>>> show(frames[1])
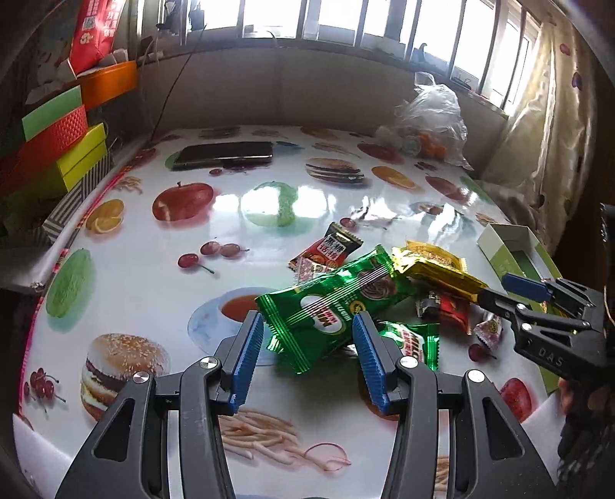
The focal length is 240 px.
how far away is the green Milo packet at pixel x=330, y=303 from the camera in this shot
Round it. approx. 15 centimetres
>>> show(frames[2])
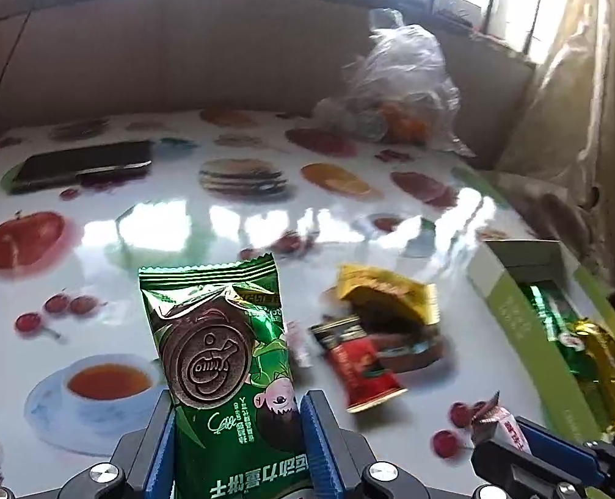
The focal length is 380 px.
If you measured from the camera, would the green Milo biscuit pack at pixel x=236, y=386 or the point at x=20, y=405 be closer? the green Milo biscuit pack at pixel x=236, y=386
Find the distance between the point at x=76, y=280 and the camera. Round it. approx. 24 centimetres
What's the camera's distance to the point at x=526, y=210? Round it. approx. 65 centimetres
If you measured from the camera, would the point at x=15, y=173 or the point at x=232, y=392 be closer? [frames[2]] the point at x=232, y=392
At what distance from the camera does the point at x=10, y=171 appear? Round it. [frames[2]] approx. 34 centimetres
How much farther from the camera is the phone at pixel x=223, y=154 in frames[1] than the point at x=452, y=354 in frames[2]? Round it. 8 centimetres
